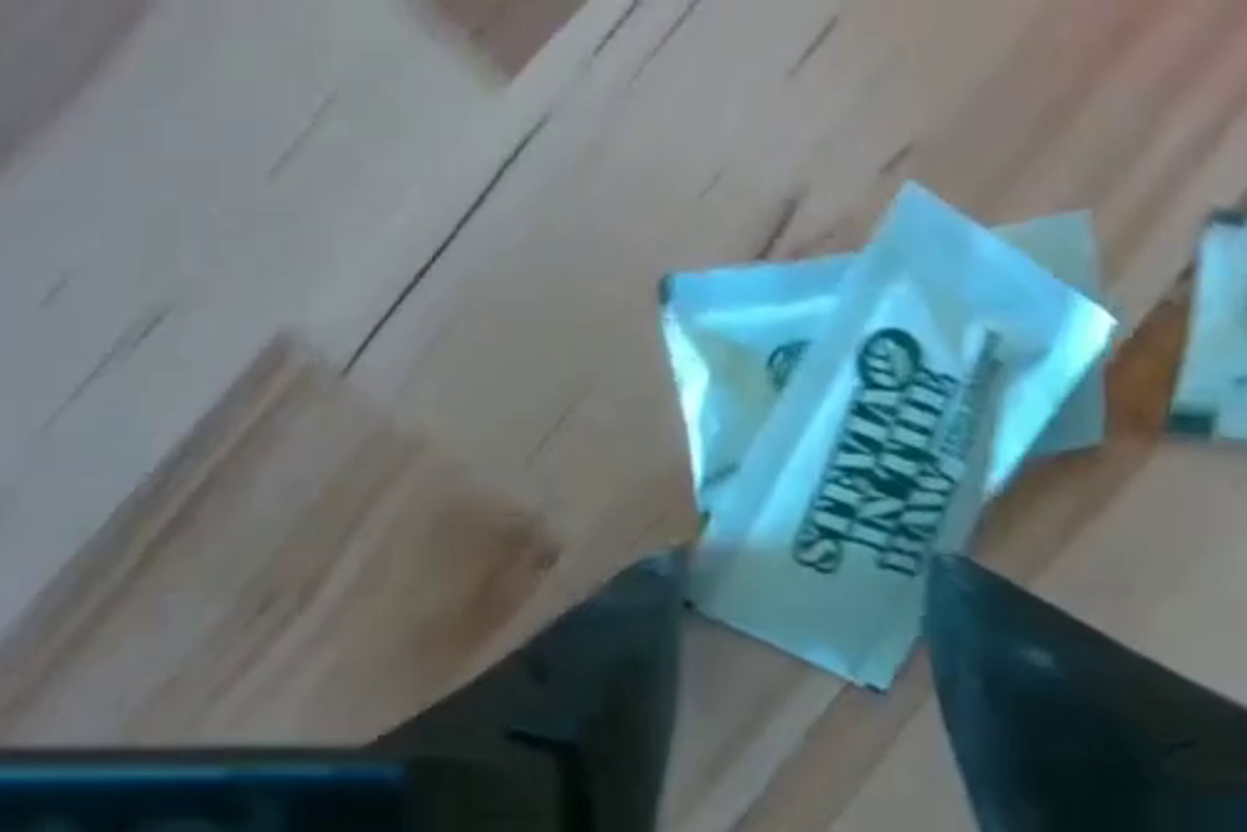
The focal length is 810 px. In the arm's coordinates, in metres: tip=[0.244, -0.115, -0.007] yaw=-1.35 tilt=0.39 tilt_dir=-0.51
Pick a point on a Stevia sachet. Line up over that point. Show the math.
Stevia sachet: at (897, 460)
Going straight down, the gripper lands at: (811, 592)
Error right in the picture ~ 0.012 m
Error up in the picture ~ 0.018 m
Picture right, in the arm's axes = (cos(yaw), sin(yaw)) = (cos(-1.35), sin(-1.35)) = (0.219, -0.976)
Picture up, in the arm's axes = (-sin(yaw), cos(yaw)) = (0.976, 0.219)
Move = error right * picture right + error up * picture up = 0.012 * (0.219, -0.976) + 0.018 * (0.976, 0.219) = (0.020, -0.008) m
Target = tip + move = (0.244, -0.115) + (0.020, -0.008) = (0.264, -0.123) m
Length of the move = sqrt(0.020**2 + (-0.008)**2) = 0.022 m
Lined up to begin with (within 0.02 m)? 0.022 >= 0.02, so no
